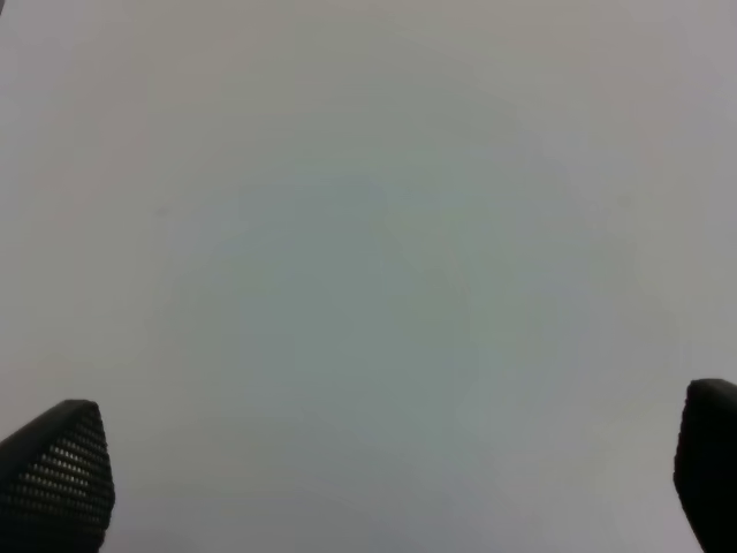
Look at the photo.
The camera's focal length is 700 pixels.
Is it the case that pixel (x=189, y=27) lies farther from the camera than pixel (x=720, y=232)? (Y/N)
Y
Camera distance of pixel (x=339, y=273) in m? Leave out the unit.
0.422
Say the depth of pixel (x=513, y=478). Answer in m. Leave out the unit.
0.354
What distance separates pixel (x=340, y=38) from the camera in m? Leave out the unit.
0.529
